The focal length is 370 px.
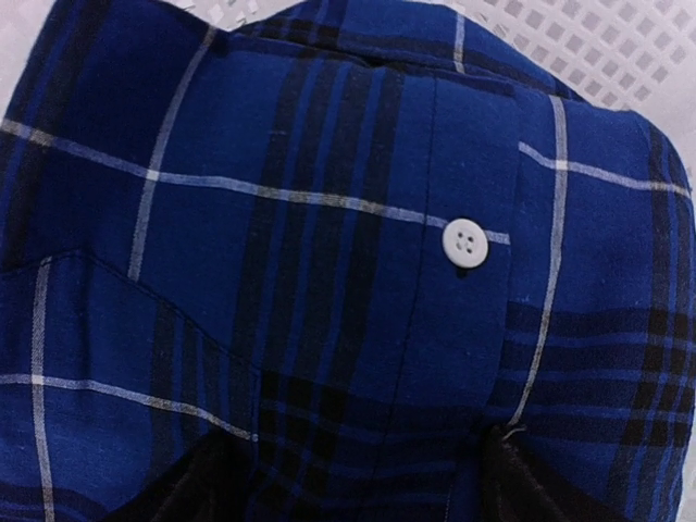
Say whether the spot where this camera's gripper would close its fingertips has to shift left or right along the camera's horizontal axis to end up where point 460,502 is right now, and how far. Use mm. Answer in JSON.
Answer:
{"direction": "right", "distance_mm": 29}

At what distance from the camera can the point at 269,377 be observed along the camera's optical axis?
0.279 feet

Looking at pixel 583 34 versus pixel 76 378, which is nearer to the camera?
pixel 76 378

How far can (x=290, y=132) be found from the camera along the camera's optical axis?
9.2 centimetres

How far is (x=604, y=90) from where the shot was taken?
4.88 inches

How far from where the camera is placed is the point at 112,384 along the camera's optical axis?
84mm

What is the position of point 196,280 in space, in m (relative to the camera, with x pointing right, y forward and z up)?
(-0.040, 0.091, -0.005)

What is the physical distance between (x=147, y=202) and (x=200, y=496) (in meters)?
0.077

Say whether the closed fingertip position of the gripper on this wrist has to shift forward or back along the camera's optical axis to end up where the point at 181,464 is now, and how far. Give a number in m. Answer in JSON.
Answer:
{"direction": "back", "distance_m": 0.022}

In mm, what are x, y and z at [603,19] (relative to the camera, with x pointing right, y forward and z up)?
(99, 100, 94)

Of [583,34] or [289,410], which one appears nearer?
[289,410]

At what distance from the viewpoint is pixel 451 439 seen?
0.282ft

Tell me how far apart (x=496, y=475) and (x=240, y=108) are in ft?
0.391

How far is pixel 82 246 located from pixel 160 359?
3.8 cm

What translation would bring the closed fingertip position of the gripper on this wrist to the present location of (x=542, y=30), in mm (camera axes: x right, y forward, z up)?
(76, 22, 144)

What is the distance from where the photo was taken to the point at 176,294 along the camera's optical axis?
90mm

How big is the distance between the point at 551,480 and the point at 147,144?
0.422 feet

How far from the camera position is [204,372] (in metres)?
0.085

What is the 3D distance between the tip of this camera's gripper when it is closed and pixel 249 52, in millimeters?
117

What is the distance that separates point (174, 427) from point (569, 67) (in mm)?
191

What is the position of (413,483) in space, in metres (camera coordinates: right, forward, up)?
(0.017, 0.085, -0.059)

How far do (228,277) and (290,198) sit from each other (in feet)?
0.084

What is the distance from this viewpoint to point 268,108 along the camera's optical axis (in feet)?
0.304

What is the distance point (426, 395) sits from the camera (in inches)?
3.31
